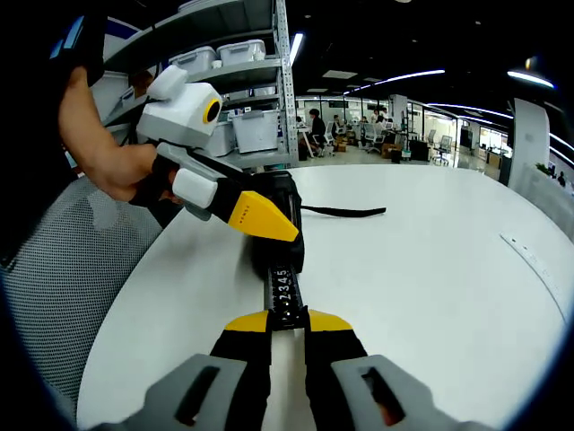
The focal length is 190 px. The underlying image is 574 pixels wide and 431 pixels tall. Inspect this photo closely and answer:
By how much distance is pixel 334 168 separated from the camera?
0.509 meters

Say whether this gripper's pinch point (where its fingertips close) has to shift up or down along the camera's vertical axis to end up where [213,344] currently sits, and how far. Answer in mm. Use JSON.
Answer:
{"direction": "down", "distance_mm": 30}

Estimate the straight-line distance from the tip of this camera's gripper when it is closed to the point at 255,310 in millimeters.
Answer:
39

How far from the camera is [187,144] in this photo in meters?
0.149

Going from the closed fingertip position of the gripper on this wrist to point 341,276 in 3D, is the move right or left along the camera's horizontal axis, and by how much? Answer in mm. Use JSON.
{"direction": "right", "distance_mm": 44}

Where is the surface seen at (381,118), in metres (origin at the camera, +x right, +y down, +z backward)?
(2.640, -2.998, -4.412)

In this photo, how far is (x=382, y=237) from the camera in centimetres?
21.3

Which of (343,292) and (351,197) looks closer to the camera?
(343,292)

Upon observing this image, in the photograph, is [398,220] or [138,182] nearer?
[138,182]

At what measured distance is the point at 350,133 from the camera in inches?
205.98

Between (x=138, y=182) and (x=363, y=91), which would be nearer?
(x=138, y=182)

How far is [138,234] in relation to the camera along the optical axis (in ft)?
0.787

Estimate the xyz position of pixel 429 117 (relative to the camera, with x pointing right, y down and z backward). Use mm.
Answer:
(4378, -3302, -4075)

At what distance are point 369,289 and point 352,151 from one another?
17.377 feet

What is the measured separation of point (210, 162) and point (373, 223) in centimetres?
21.9

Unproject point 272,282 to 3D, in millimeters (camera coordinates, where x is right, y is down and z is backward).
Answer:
(-14, 46, -139)

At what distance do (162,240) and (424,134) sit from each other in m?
6.407

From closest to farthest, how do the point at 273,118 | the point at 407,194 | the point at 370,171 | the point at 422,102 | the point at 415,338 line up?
the point at 415,338 → the point at 407,194 → the point at 370,171 → the point at 273,118 → the point at 422,102

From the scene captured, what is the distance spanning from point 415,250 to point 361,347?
165mm

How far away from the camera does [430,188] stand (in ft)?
1.149

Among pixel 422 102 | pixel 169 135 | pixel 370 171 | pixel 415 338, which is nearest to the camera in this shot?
pixel 415 338

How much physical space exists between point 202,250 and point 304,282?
13.9 centimetres

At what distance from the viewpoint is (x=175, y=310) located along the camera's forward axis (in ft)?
0.457

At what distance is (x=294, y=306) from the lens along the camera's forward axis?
0.117 metres

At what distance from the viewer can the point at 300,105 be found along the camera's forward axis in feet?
17.105

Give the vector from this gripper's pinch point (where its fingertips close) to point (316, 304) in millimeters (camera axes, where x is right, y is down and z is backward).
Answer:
(17, 6, -18)
